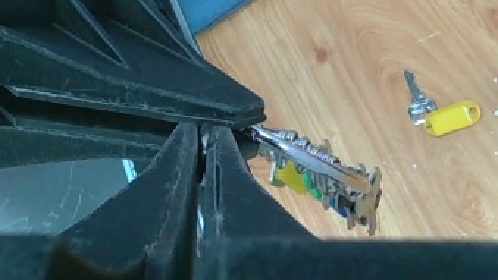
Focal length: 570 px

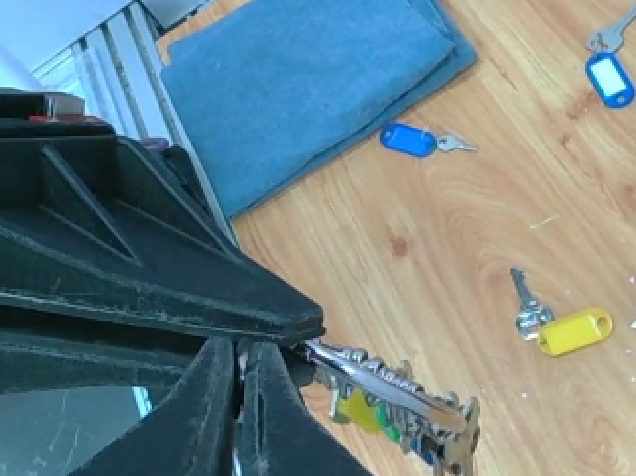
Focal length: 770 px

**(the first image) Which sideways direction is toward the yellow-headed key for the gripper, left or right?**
right

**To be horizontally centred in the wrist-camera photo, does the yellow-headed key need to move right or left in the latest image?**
left

